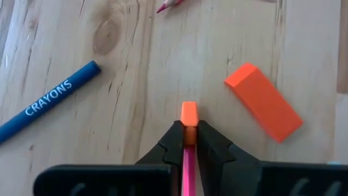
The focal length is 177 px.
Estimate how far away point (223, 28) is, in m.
0.10
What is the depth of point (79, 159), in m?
0.09
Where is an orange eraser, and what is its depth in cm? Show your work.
Position in the image: (263, 109)
Endpoints: (237, 69), (291, 133)
Size in pixels = √((291 − 237)² + (133 − 69)²) = 84 px
Real size ≈ 4.4 cm
Distance = focal length × real size / size in pixels = 177 × 4.4 / 84 = 9.3 cm
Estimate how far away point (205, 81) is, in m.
0.10
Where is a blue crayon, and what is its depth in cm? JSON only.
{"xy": [49, 101], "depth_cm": 9.1}
